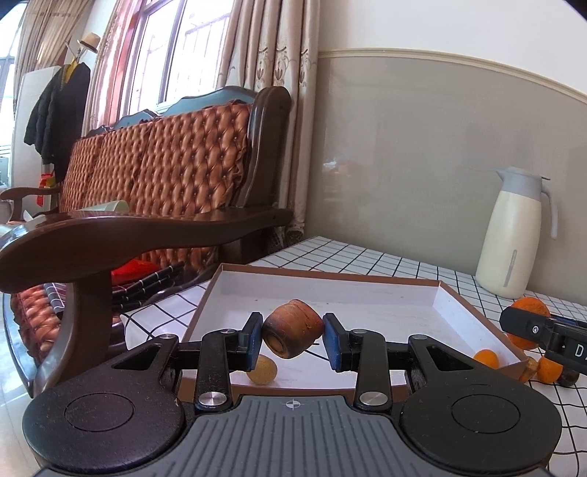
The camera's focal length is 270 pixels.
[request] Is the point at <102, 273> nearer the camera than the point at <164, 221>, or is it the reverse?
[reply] The point at <102, 273>.
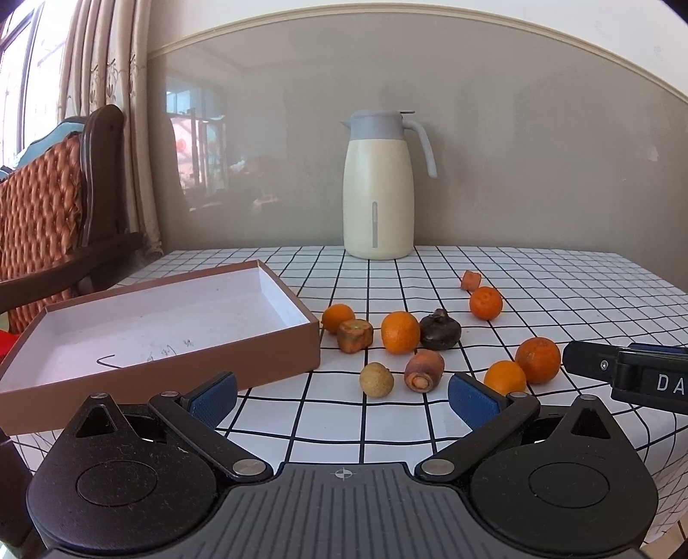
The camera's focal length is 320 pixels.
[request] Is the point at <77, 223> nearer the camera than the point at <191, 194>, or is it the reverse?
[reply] The point at <77, 223>.
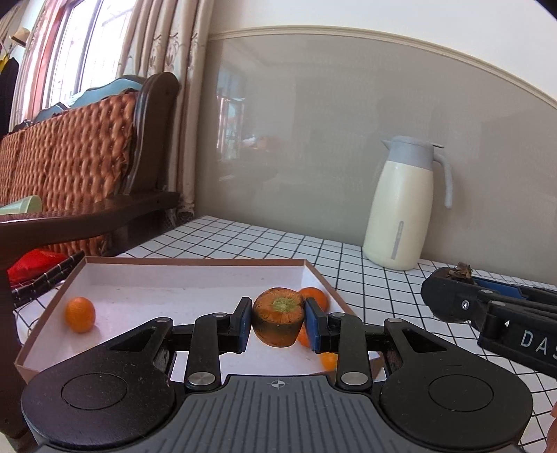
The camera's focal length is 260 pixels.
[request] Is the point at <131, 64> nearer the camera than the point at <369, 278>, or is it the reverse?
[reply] The point at <369, 278>.
